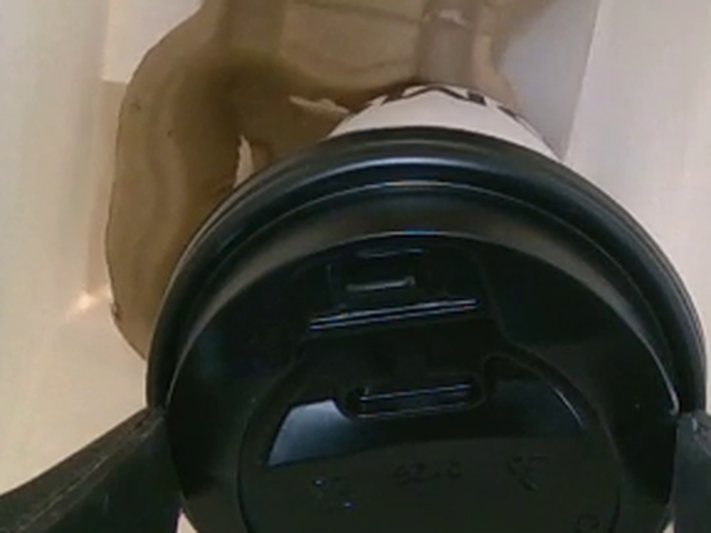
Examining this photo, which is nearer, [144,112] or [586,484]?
[586,484]

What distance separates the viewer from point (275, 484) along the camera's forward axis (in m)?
0.138

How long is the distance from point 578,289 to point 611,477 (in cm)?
2.8

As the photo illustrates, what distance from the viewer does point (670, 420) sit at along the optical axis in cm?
13.0

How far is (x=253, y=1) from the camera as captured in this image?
0.755 feet

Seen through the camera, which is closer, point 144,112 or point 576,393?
point 576,393

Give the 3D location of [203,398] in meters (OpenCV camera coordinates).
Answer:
(-0.020, 0.018, 0.135)

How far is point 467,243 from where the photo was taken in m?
0.125

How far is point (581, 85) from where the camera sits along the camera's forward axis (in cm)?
24.1

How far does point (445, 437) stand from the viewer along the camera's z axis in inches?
5.23

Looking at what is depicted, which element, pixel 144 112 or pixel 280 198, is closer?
pixel 280 198

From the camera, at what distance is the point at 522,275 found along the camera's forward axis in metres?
0.126

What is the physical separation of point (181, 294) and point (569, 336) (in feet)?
0.179

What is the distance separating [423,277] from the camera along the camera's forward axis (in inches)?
5.00

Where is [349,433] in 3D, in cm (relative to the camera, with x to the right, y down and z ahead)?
(-0.1, 2.3, 13.4)

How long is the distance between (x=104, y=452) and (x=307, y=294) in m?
0.032

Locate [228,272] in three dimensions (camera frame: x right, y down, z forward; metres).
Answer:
(-0.017, 0.001, 0.135)

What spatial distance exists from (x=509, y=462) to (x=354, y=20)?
129 mm

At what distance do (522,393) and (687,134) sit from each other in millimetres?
151

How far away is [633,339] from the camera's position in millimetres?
126
